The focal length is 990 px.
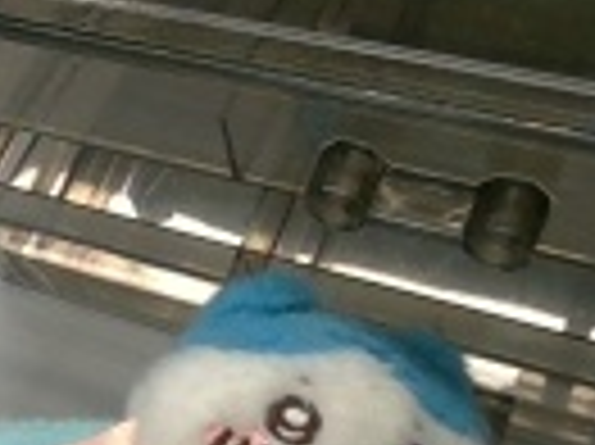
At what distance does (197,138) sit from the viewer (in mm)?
172

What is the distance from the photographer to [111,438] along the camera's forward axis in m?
0.15

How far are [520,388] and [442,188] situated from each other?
81 millimetres

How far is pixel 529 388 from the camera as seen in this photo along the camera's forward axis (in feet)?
0.72

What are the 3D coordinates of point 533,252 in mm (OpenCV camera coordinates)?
(34, 5, 150)

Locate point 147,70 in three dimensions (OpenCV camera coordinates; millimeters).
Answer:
(-24, -24, 160)

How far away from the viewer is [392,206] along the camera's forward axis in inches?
6.10

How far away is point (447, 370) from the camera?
168 millimetres

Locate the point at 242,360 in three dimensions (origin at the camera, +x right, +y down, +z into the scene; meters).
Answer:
(-0.009, 0.022, 0.155)

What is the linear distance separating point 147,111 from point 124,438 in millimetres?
56

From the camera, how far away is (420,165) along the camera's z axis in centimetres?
15.4

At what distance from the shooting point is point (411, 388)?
159 mm

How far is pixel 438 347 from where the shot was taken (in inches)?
6.82

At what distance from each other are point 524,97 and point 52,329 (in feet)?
0.49

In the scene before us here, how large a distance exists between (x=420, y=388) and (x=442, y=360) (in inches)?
0.43

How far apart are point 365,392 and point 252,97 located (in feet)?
0.16

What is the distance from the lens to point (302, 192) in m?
0.17
